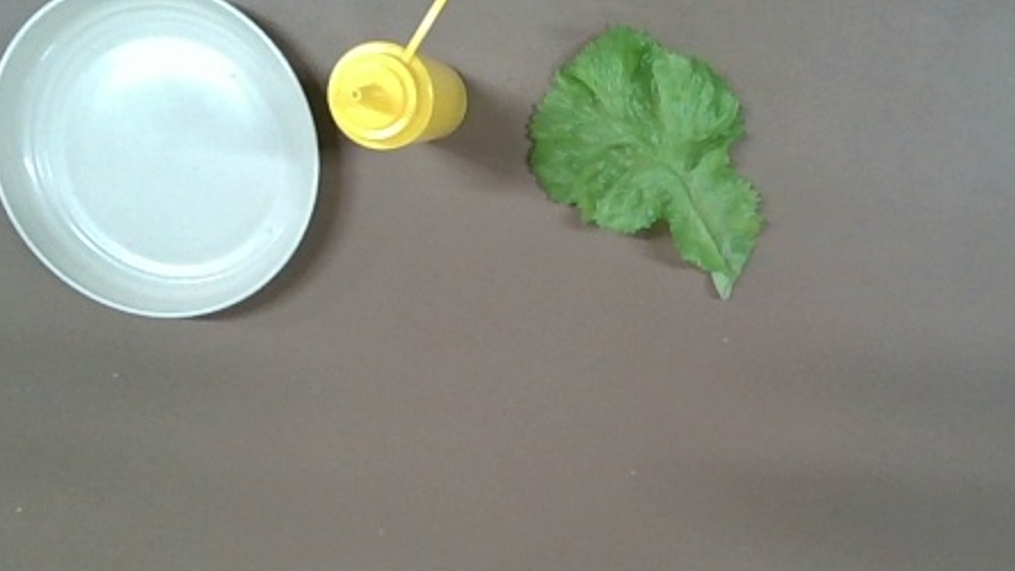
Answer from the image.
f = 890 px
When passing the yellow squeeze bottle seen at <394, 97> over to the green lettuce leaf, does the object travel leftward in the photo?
No
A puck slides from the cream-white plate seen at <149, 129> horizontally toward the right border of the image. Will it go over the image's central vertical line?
Yes
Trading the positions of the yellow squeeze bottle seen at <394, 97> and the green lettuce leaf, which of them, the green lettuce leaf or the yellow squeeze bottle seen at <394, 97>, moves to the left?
The green lettuce leaf
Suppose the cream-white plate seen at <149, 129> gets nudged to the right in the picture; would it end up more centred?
Yes
